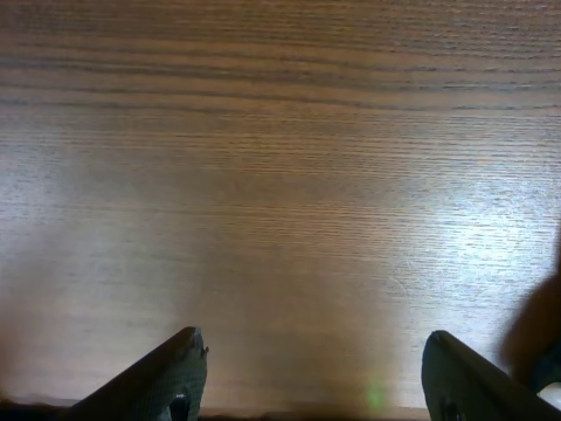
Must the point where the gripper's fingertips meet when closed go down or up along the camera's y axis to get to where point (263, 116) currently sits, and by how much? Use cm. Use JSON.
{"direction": "up", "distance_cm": 8.7}

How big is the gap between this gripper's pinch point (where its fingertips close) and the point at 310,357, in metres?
0.244

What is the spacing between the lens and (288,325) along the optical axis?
0.994ft

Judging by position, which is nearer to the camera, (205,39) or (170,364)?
(170,364)

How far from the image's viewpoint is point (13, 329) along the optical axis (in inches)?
13.80

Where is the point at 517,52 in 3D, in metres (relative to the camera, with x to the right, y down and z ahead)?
(0.118, -0.079, 0.178)

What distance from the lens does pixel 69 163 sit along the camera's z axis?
25.0 cm

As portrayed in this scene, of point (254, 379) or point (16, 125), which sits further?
point (254, 379)

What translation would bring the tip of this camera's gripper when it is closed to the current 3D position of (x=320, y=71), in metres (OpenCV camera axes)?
(0.013, -0.107, 0.103)

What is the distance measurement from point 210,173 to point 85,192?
0.088m

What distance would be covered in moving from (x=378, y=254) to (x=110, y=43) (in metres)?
0.201

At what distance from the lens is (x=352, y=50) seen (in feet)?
0.623

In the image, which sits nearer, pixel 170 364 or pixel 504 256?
pixel 170 364

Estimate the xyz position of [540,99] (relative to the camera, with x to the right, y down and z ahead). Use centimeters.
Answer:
(13.7, -5.8, 18.7)

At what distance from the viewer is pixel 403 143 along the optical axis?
211mm

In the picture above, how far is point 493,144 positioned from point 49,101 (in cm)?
25.5

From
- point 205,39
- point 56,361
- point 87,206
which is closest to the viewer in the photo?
point 205,39

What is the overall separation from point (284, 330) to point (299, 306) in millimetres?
31

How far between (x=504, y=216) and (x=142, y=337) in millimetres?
299

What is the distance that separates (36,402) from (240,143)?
380mm

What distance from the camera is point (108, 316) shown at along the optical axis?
32.5cm

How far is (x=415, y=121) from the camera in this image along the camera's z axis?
0.203 meters

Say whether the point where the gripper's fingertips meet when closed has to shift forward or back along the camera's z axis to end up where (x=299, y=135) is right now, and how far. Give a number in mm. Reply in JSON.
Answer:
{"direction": "forward", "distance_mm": 123}

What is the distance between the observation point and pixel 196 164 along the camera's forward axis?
0.237 m

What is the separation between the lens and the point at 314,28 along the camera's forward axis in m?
0.187

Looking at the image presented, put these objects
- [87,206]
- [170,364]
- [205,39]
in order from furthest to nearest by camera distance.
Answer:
1. [87,206]
2. [205,39]
3. [170,364]

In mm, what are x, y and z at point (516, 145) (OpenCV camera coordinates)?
(133, -37, 202)
